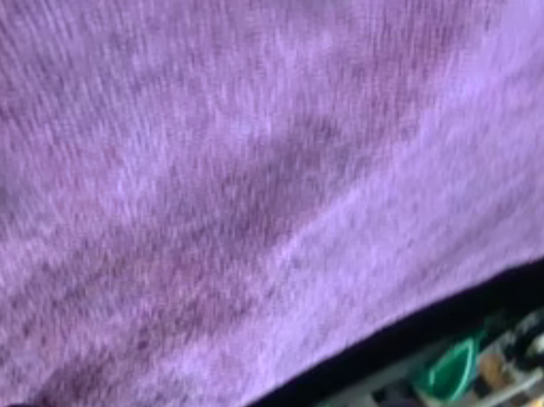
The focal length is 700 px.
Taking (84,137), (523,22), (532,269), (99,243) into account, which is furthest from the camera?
(532,269)

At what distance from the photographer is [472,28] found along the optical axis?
12.5 cm

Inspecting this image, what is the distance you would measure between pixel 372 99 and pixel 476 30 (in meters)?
0.021

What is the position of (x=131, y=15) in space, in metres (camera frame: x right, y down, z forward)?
(-0.018, -0.023, 0.084)

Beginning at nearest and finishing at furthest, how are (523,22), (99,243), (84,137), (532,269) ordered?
1. (84,137)
2. (99,243)
3. (523,22)
4. (532,269)

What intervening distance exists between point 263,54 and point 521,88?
0.277 ft

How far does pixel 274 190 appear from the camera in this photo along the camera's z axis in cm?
13.4

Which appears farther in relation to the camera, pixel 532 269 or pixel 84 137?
pixel 532 269

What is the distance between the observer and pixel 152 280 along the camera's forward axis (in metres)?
0.133

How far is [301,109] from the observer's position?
0.120m

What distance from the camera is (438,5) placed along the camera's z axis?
11.5 centimetres

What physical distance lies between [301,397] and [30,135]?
254 millimetres

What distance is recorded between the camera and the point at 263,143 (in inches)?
4.80

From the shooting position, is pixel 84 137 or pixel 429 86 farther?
pixel 429 86

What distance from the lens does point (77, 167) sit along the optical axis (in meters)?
0.099

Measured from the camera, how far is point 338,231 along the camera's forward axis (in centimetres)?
16.2

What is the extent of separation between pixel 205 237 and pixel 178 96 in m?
0.039

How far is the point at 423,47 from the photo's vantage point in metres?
0.122

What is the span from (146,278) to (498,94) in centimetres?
8.8

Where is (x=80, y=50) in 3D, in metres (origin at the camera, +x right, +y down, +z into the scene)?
(-0.024, -0.019, 0.083)

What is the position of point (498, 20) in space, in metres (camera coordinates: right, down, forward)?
(0.040, -0.033, 0.128)
